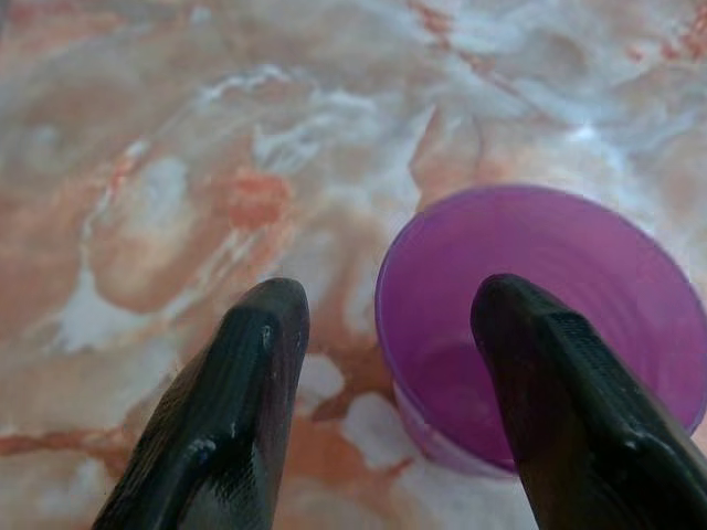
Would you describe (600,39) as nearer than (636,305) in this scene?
No

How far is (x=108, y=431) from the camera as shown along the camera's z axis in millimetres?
173

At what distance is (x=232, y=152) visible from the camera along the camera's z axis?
25.7cm

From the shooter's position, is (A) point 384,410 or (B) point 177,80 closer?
(A) point 384,410

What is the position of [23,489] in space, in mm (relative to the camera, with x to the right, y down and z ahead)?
(-122, 81, 162)

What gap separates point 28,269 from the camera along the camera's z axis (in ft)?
0.700

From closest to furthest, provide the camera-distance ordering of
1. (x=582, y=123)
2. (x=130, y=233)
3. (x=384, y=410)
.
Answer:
1. (x=384, y=410)
2. (x=130, y=233)
3. (x=582, y=123)

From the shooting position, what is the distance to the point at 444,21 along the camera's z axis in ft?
1.069

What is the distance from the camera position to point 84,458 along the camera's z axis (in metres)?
0.169

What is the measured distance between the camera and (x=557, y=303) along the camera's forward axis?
0.080 metres

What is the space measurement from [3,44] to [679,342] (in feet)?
1.457

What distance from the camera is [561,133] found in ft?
0.851

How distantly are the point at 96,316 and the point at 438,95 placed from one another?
226 millimetres

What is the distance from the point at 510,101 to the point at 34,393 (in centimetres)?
28.9

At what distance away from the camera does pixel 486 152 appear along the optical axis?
251mm

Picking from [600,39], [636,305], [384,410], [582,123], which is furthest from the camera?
[600,39]

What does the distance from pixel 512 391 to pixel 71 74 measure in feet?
1.158

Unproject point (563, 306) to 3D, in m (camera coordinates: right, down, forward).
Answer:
(0.036, 0.007, 0.078)

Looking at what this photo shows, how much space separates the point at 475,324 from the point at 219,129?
218 mm

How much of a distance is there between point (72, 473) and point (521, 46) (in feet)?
1.135

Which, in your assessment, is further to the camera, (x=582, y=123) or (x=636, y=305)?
(x=582, y=123)

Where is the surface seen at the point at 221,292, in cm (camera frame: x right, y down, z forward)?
(-6.3, 1.2, 20.6)

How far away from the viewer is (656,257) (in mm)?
114
